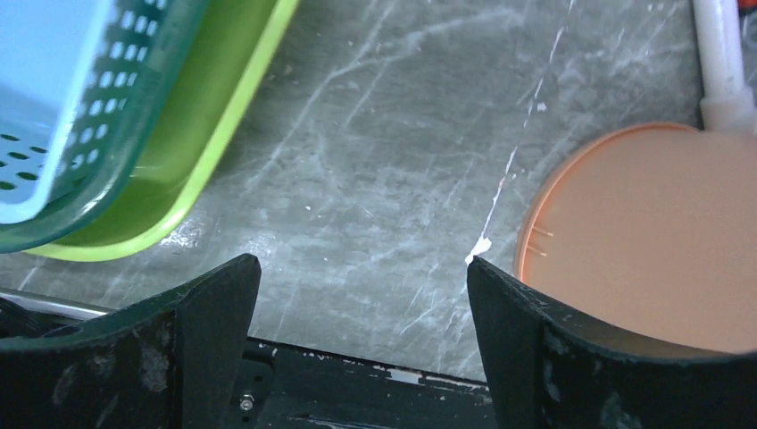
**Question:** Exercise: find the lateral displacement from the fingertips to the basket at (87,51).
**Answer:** left 11.0 cm

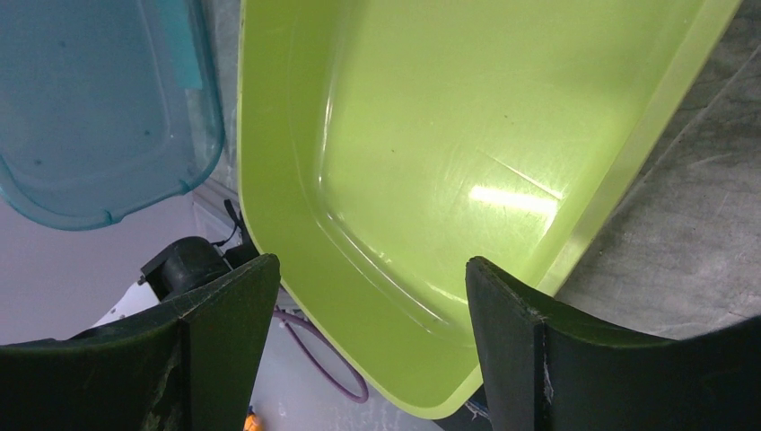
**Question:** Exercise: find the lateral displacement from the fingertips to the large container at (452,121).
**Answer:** right 5.2 cm

